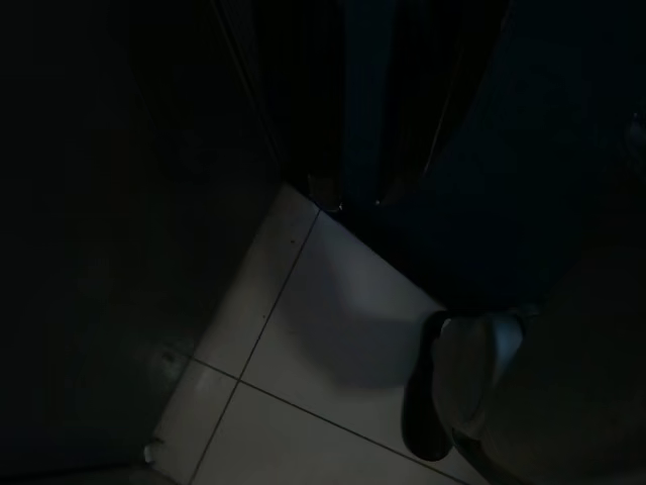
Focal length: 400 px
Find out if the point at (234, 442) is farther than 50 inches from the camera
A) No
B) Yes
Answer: A) No
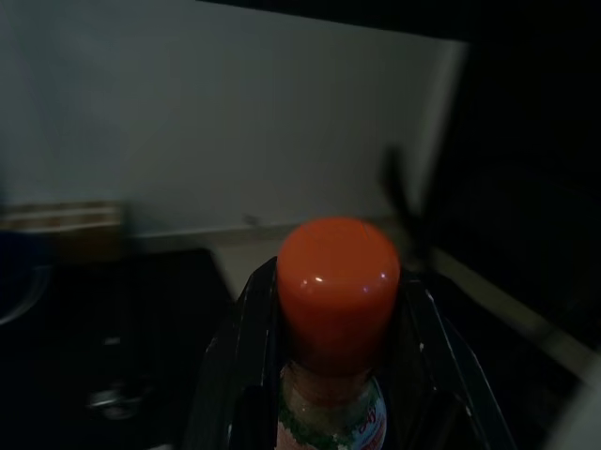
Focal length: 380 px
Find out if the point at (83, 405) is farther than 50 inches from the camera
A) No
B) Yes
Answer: A) No
